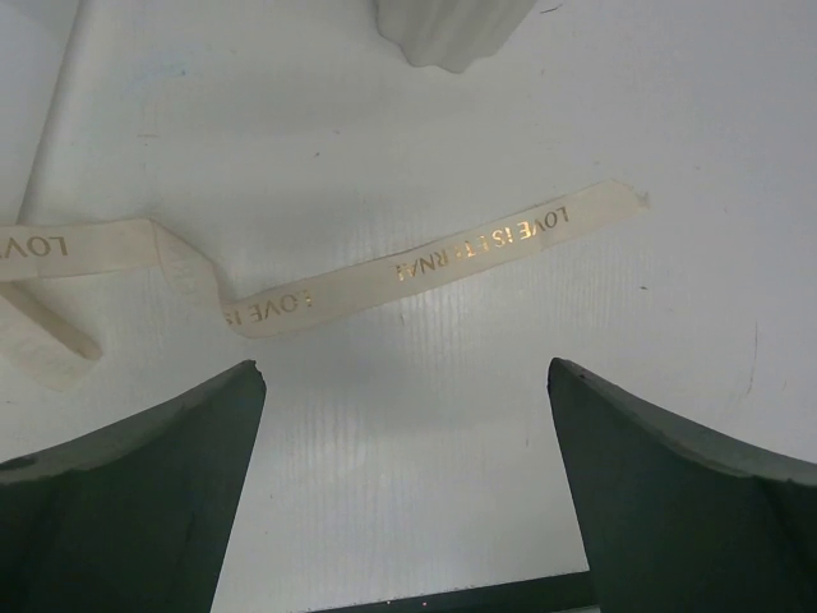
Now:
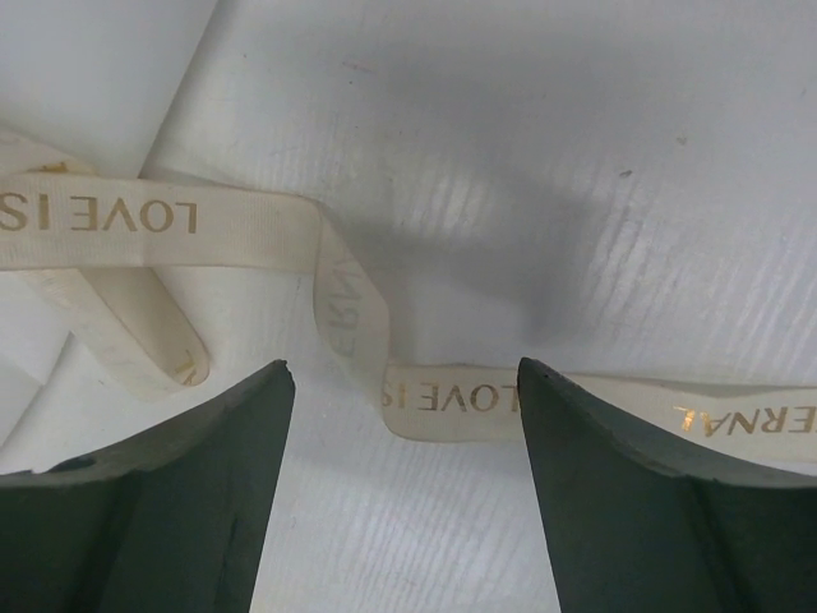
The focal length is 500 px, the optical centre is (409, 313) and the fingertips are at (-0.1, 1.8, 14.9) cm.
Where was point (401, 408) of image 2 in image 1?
[239, 324]
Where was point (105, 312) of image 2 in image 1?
[19, 316]
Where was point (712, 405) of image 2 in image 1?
[408, 260]
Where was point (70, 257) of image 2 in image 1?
out of view
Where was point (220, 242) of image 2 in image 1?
[86, 258]
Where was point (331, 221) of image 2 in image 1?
[159, 227]
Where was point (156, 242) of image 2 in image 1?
[43, 262]
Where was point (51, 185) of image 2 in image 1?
out of view
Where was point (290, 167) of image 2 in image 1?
[121, 203]
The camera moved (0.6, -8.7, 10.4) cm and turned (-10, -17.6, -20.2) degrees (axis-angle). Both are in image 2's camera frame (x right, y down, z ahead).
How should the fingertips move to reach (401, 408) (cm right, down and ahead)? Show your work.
In image 1: (239, 324)
Lens distortion: small
Without the rotation = (239, 324) rotated by (10, 17.6, 20.2) degrees = (416, 208)
Parallax in y = 208 − 408 = -200 px
Pixels from centre = 208 − 313 = -105 px
Depth = (focal length × move down − pixels from centre × move ahead) ÷ parallax = (500 × (-8.7) − (-105) × 10.4) ÷ (-200) = (-4350 − (-1092)) ÷ (-200) = -3258 ÷ (-200) = 16.3 cm
Right of the camera = (x − centre x) × depth ÷ focal length = (401 − 409) × 16.3 ÷ 500 = -0.3 cm
Down from the camera = (y − centre y) × depth ÷ focal length = (408 − 313) × 16.3 ÷ 500 = 3.1 cm
Offset = (right, down, depth) − fingertips = (-0.3, 3.1, 16.3) − (-0.1, 1.8, 14.9) = (-0.2, 1.3, 1.4) cm
If I closed now, would that point be between the fingertips? no
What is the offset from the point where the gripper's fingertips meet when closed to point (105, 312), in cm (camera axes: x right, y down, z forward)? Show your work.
In image 1: (19, 316)
Lens distortion: small
Without the rotation = (19, 316) rotated by (10, 17.6, 20.2) degrees = (246, 142)
Parallax in y = 142 − 312 = -170 px
Pixels from centre = 142 − 313 = -171 px
Depth = (focal length × move down − pixels from centre × move ahead) ÷ parallax = (500 × (-8.7) − (-171) × 10.4) ÷ (-170) = (-4350 − (-1778.4)) ÷ (-170) = -2571.6 ÷ (-170) = 15.1 cm
Right of the camera = (x − centre x) × depth ÷ focal length = (105 − 409) × 15.1 ÷ 500 = -9.2 cm
Down from the camera = (y − centre y) × depth ÷ focal length = (312 − 313) × 15.1 ÷ 500 = 0.0 cm
Offset = (right, down, depth) − fingertips = (-9.2, 0.0, 15.1) − (-0.1, 1.8, 14.9) = (-9.1, -1.8, 0.2) cm
If I closed now, would that point be between the fingertips? no
